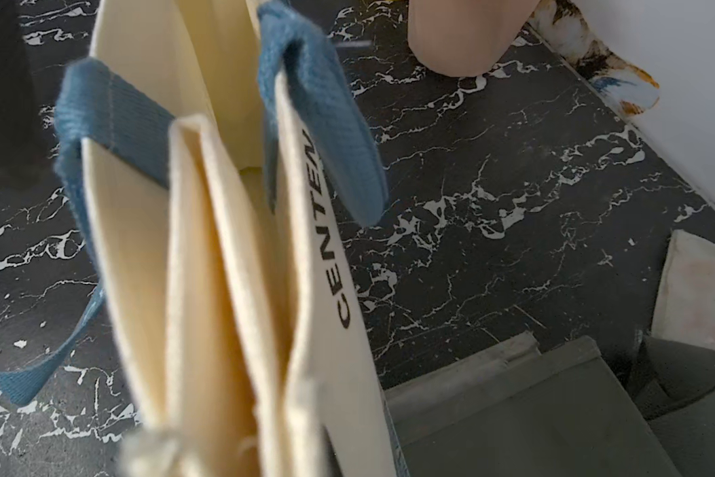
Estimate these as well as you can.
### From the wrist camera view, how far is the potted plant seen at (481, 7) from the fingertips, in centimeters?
Roughly 41.6 cm.

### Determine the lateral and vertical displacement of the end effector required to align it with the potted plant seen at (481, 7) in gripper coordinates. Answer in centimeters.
Right: 16.5 cm and up: 3.9 cm.

